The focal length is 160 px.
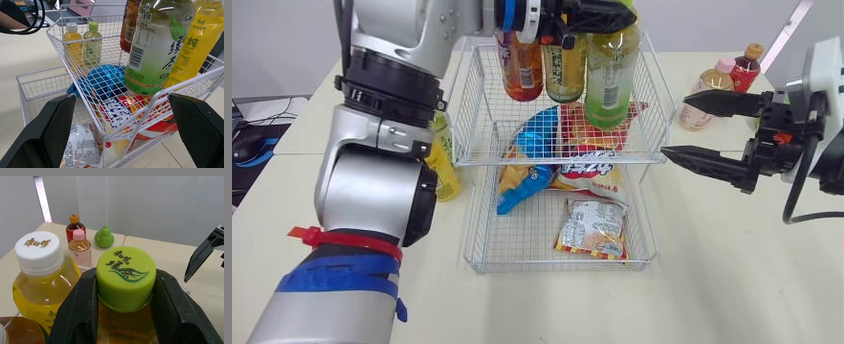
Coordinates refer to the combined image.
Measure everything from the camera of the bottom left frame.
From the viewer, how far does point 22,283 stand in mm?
126

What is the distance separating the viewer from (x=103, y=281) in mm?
76

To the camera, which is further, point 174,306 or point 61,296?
point 61,296

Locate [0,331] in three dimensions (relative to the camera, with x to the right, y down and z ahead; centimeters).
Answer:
(-5.5, 3.6, 7.8)

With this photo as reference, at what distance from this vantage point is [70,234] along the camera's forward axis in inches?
18.80

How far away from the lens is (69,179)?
2.440ft

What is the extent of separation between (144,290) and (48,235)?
83 mm

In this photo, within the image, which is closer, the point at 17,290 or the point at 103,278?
the point at 103,278

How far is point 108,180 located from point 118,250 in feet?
3.487

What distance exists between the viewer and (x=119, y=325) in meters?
0.088

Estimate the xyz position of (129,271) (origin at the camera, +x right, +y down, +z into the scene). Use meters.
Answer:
(0.009, 0.006, 0.080)

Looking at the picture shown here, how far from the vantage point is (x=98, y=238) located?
0.571 metres

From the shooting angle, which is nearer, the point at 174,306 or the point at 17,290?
the point at 174,306

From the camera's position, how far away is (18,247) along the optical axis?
107 millimetres

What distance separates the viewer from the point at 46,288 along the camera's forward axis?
0.123m

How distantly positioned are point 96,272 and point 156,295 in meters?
0.032

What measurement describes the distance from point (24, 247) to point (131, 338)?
8.9 cm
